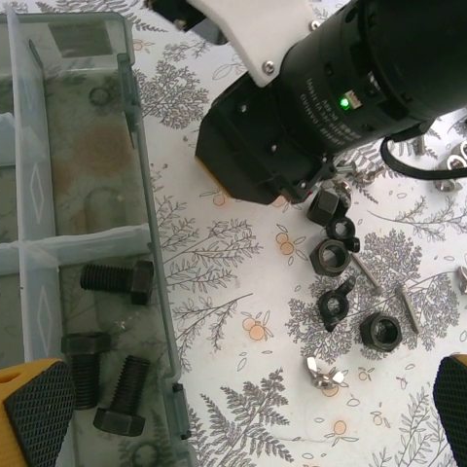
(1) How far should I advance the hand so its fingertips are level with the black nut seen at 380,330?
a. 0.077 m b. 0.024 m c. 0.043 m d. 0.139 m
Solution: d
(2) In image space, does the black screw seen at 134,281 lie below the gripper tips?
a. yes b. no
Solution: b
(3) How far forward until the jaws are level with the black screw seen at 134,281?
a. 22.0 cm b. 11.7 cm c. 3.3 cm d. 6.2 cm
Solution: b
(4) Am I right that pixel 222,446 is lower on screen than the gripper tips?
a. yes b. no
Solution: a
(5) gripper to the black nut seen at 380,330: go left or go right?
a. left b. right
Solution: b
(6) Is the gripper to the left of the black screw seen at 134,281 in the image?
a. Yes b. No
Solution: b
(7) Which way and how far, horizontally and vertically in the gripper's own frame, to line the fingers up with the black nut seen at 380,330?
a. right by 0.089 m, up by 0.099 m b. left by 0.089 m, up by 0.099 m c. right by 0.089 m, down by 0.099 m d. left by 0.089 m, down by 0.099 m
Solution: c
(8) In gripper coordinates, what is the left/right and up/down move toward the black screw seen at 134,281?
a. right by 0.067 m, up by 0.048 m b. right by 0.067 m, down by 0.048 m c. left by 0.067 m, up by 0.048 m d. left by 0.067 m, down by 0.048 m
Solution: d
